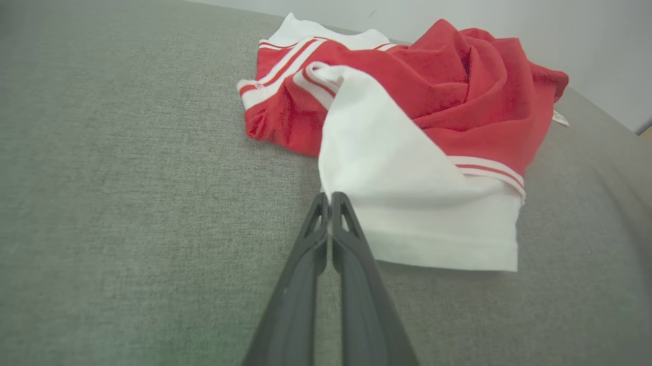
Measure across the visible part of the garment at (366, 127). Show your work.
Real size ≈ 19.3 cm
Opposite edges: (242, 96), (524, 168)
Size in pixels = √((524 - 242)² + (168 - 96)²) = 291 px
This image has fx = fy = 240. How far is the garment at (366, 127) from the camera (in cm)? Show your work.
Distance = focal length × real size / size in pixels = 240 × 19.3 / 291 = 15.9 cm
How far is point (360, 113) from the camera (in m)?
0.122
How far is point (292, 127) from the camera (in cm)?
15.0
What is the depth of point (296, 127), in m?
0.151
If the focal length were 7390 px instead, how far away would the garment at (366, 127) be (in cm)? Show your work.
Distance = focal length × real size / size in pixels = 7390 × 19.3 / 291 = 490.1 cm
